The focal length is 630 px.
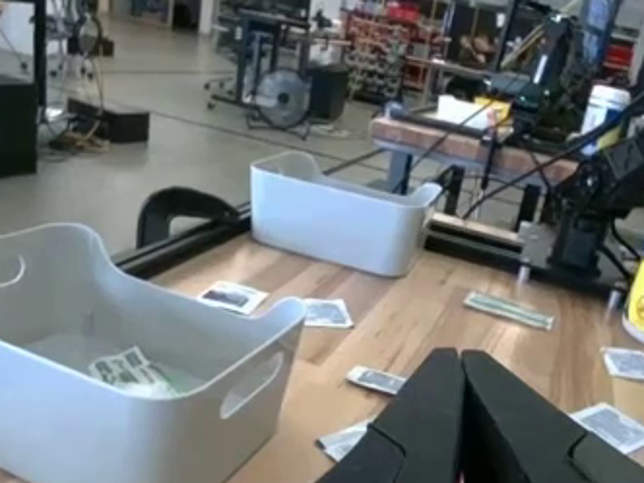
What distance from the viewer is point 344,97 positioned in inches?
183.95

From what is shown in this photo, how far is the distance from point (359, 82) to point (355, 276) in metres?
4.216

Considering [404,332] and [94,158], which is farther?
[94,158]

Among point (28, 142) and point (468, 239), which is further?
point (28, 142)

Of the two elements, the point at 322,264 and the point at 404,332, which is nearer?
the point at 404,332

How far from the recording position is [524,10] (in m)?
2.151

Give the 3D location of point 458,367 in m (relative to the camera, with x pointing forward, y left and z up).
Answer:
(0.094, -0.021, -0.019)

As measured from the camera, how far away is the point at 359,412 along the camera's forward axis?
1.380 feet

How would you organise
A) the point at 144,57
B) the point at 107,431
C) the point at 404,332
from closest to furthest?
1. the point at 107,431
2. the point at 404,332
3. the point at 144,57

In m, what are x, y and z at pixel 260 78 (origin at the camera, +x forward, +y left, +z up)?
(4.669, 0.415, 1.157)

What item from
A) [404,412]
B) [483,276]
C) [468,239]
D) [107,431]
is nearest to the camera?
[404,412]

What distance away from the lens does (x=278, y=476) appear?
354 mm

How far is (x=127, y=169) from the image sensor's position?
3834mm

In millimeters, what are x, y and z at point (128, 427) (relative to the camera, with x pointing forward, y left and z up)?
(278, 82, -80)

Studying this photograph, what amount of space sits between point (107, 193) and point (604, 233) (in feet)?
10.014

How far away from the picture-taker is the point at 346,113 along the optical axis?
4854 millimetres

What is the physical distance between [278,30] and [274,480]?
4.514 meters

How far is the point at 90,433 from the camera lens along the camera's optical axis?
0.289m

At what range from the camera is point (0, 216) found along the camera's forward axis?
2.950 meters

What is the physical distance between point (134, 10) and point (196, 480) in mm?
5565

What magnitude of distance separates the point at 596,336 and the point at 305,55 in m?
4.213

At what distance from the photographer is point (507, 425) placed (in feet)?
0.239

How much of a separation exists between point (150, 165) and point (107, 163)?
0.231 m
